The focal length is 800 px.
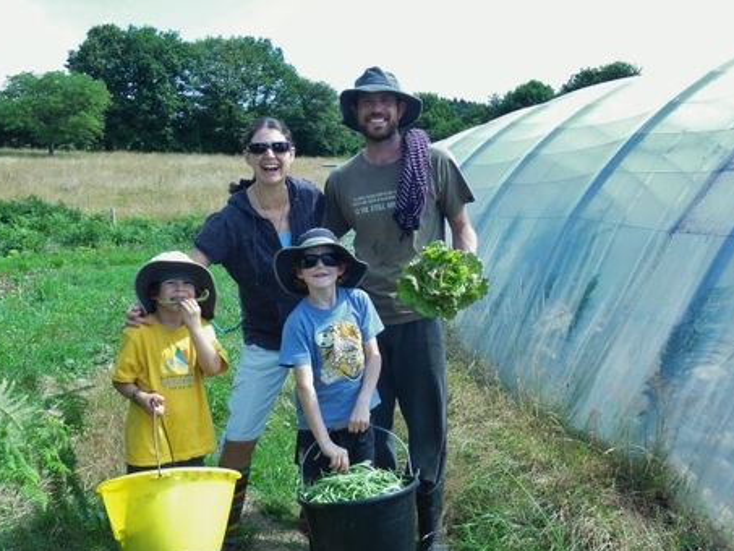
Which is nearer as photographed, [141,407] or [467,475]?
[141,407]

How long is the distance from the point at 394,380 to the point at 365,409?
44cm

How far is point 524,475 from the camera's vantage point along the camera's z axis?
3.94m

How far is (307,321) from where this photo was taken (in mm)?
3219

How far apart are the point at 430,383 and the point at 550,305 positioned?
7.22 ft

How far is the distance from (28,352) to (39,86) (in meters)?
50.8

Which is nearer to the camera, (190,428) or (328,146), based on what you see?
(190,428)

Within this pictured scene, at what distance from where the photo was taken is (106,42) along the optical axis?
6614 centimetres

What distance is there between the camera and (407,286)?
325 cm

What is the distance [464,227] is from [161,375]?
148cm

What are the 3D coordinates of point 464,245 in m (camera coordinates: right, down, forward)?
(0.43, -0.13, 3.53)

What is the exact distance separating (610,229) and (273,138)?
2766 mm

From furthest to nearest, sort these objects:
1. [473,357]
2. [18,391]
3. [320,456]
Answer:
[473,357] > [320,456] > [18,391]

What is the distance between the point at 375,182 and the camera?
3.50 metres

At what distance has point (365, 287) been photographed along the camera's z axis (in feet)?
11.7

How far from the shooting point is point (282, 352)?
317 centimetres

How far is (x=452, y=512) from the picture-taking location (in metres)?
3.86

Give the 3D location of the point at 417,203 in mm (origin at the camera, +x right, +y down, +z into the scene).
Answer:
(214, -308, 3399)

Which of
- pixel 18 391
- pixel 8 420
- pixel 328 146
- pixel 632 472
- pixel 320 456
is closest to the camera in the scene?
pixel 8 420

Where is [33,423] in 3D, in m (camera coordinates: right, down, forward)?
(-0.82, 0.36, 1.94)

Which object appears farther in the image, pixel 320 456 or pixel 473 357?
pixel 473 357

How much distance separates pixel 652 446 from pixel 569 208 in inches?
104

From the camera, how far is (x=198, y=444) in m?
3.38
